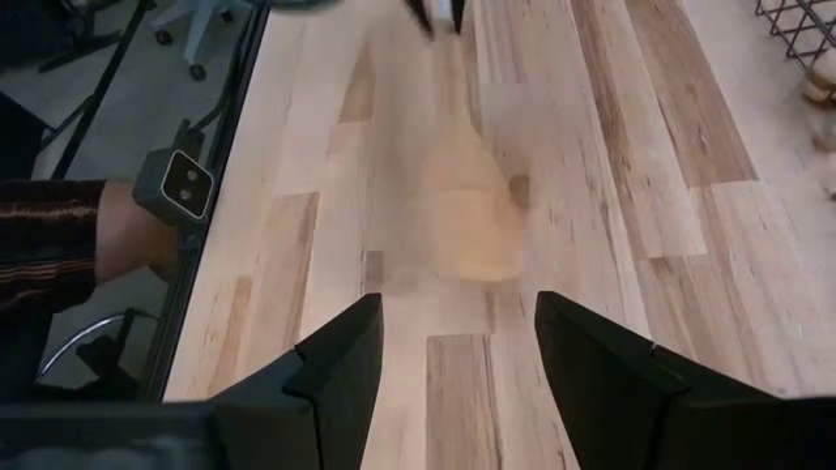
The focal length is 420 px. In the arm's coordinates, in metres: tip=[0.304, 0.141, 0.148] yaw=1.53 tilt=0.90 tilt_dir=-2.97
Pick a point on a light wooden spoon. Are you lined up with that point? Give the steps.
Light wooden spoon: at (470, 216)
Where the gripper would land, going straight down: (514, 398)
Error right in the image ≈ -0.019 m
Error up in the image ≈ 0.122 m
Image right, in the arm's axes = (cos(yaw), sin(yaw)) = (cos(1.53), sin(1.53)) = (0.041, 0.999)
Image up, in the arm's axes = (-sin(yaw), cos(yaw)) = (-0.999, 0.041)
Move = error right × image right + error up × image up = -0.019 × (0.041, 0.999) + 0.122 × (-0.999, 0.041) = (-0.123, -0.014) m
New position = tip + move = (0.304, 0.141) + (-0.123, -0.014) = (0.181, 0.127) m
Distance to move = √((-0.123)² + (-0.014)²) = 0.124 m
Lined up (within 0.02 m)? 0.124 ≥ 0.02, so no
